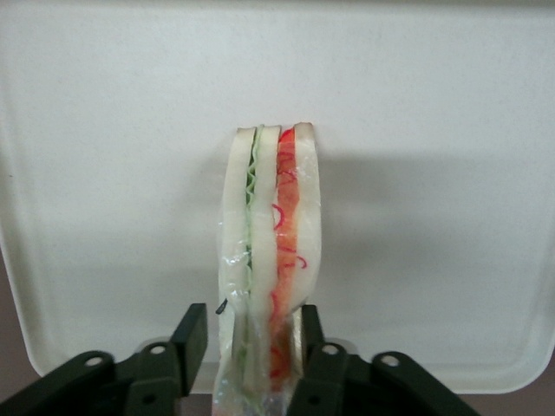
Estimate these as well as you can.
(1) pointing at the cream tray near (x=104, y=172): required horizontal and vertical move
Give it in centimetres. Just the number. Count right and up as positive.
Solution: (-9.8, 6.9)
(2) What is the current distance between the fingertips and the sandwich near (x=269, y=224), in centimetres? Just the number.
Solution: 4.8
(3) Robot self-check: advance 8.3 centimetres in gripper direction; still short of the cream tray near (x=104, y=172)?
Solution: no
